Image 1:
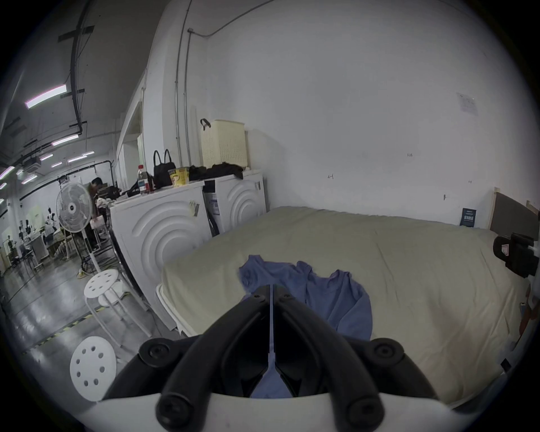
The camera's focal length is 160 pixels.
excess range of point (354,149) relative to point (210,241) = 0.195 meters
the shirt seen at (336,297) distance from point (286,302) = 0.426 meters
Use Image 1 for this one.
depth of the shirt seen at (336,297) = 0.411 meters
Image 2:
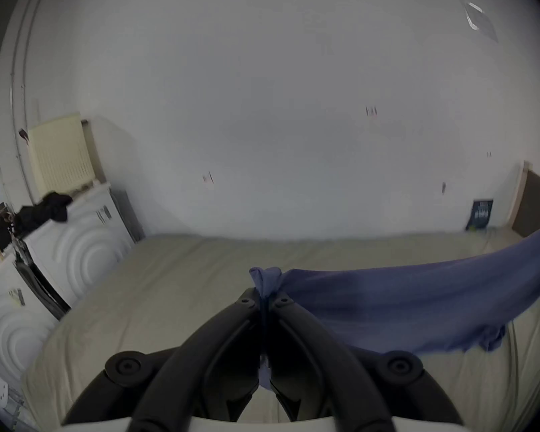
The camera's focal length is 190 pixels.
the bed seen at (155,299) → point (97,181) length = 0.907 meters
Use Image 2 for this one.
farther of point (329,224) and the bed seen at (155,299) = point (329,224)
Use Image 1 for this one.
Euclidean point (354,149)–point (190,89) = 1.998 meters
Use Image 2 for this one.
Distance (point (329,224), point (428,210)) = 0.454 meters
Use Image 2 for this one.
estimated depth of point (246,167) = 0.719 meters
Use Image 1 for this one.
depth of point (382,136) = 0.901 meters
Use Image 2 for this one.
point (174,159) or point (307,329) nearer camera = point (307,329)
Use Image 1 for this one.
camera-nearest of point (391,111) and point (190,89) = point (391,111)
